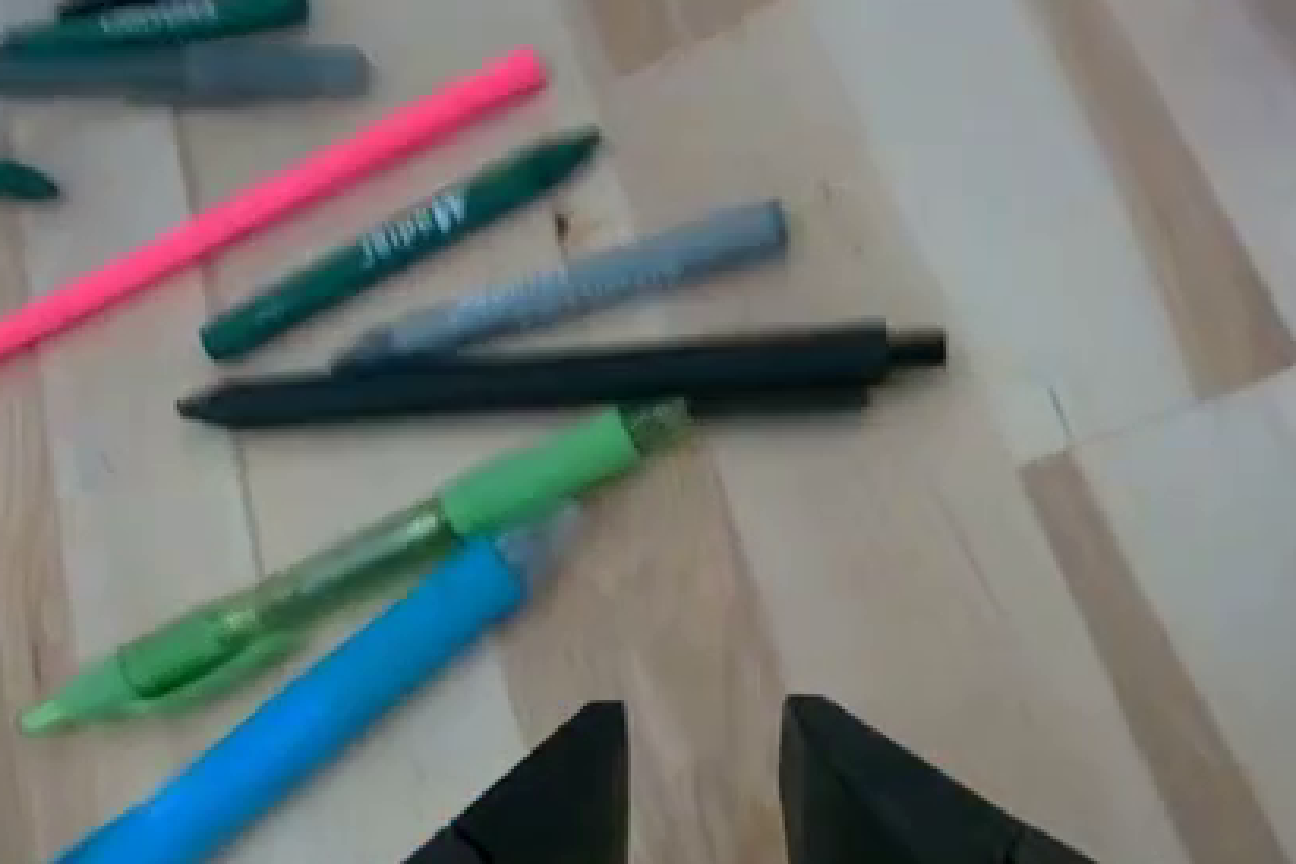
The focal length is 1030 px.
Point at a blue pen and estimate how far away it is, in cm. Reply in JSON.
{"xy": [137, 859], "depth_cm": 17.8}
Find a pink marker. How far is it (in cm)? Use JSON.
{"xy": [506, 77], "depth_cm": 19.9}
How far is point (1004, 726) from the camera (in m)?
0.153
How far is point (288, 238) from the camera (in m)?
0.212
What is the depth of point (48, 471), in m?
0.217
